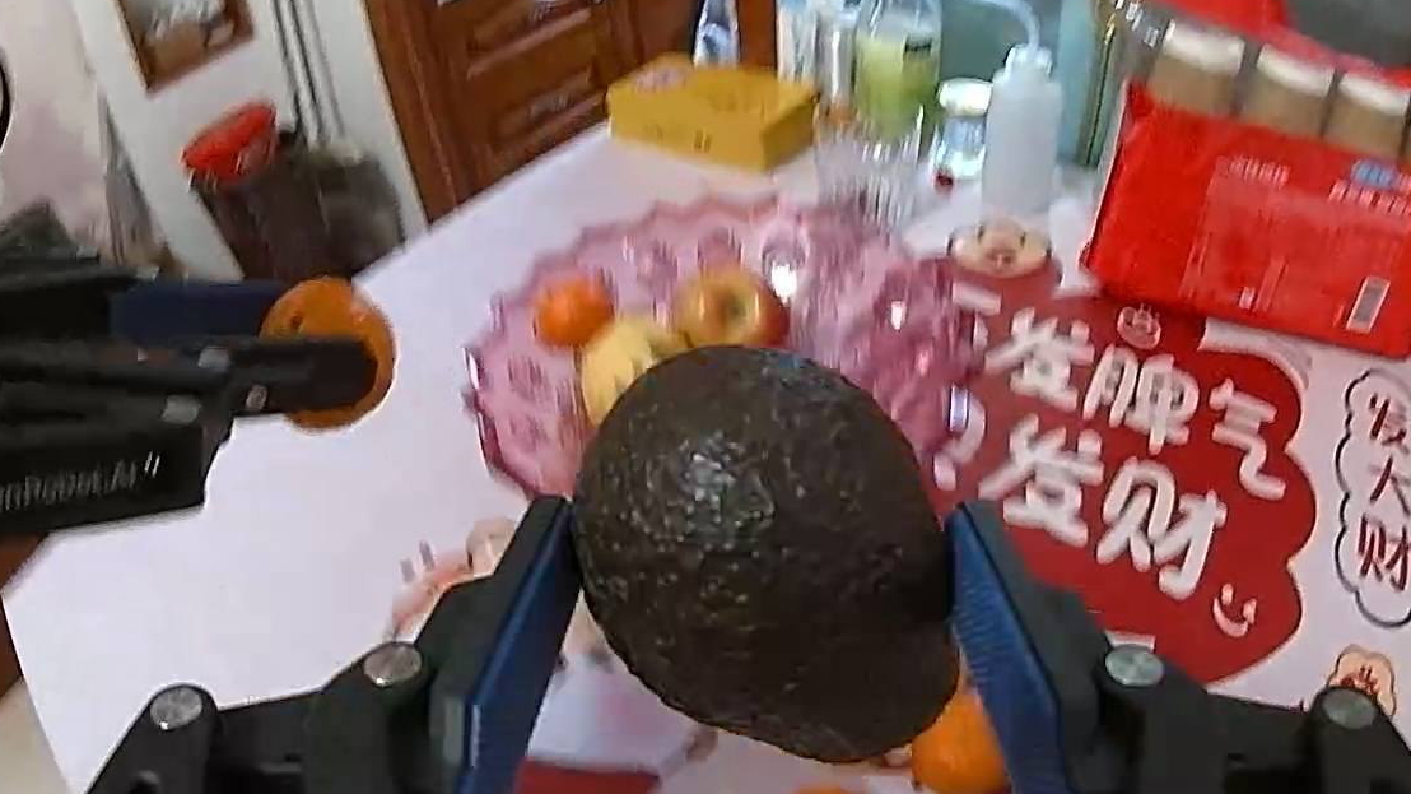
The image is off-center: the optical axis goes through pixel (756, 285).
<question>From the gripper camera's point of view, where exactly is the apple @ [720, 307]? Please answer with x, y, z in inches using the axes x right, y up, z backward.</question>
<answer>-0.9, 0.0, -17.5</answer>
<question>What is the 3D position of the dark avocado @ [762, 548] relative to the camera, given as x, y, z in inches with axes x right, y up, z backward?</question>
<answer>0.0, -1.3, -3.9</answer>
